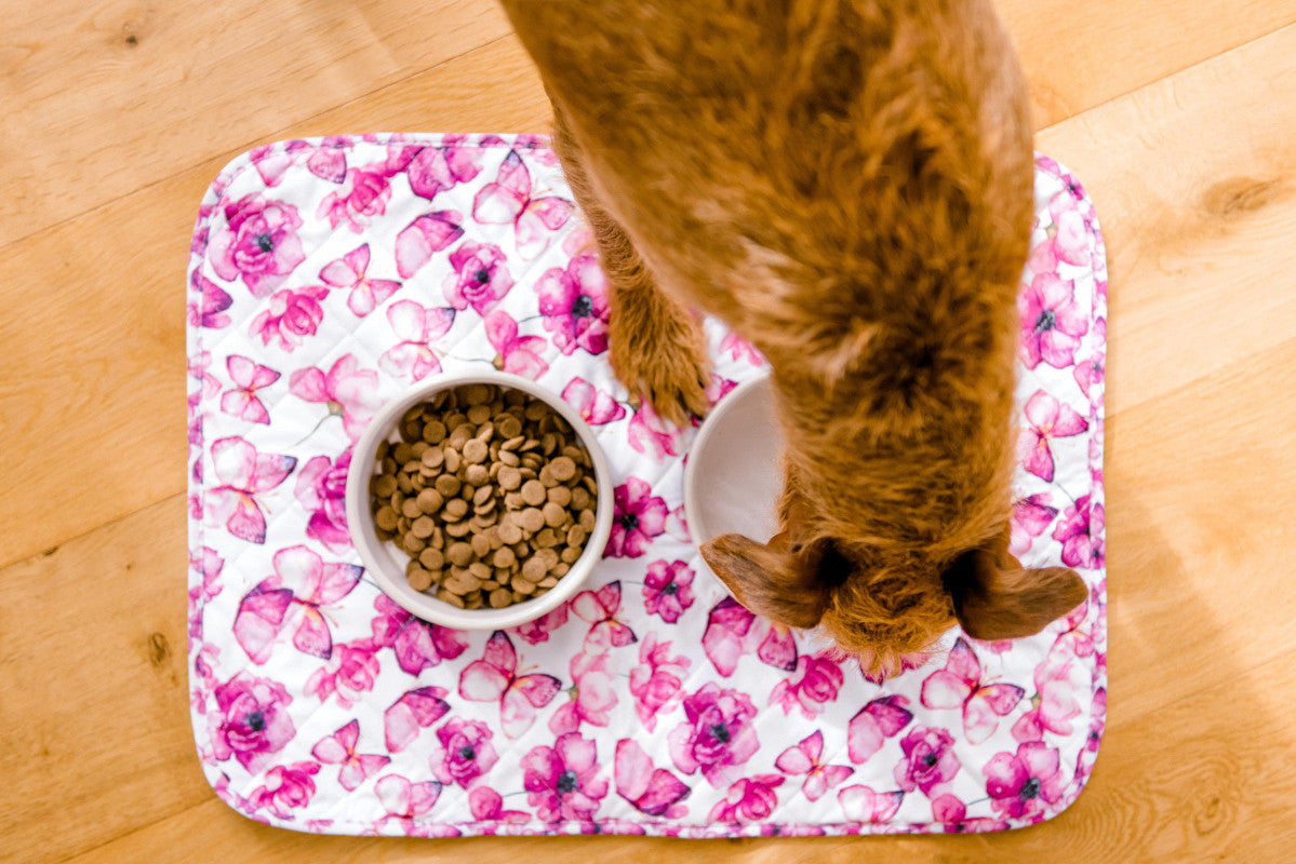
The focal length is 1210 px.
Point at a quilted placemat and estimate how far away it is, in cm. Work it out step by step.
Location: (649, 615)
Endpoints: (188, 401), (1101, 725)
Span in the image = √((1101 - 188)² + (725 - 401)²) = 969 px
True span ≈ 53.9 cm
Distance = focal length · true span / span in the image = 1210 · 53.9 / 969 = 67.3 cm
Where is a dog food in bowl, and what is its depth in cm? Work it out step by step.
Location: (483, 495)
Endpoints: (416, 404), (551, 585)
Span in the image = √((551 - 416)² + (585 - 404)²) = 226 px
True span ≈ 12.0 cm
Distance = focal length · true span / span in the image = 1210 · 12.0 / 226 = 64.2 cm
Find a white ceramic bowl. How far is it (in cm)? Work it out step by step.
Location: (396, 558)
Endpoints: (346, 486), (605, 543)
Span in the image = √((605 - 346)² + (543 - 486)²) = 265 px
True span ≈ 13.8 cm
Distance = focal length · true span / span in the image = 1210 · 13.8 / 265 = 63.0 cm
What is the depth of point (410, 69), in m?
0.701
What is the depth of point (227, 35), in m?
0.703
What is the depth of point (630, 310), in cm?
66.6
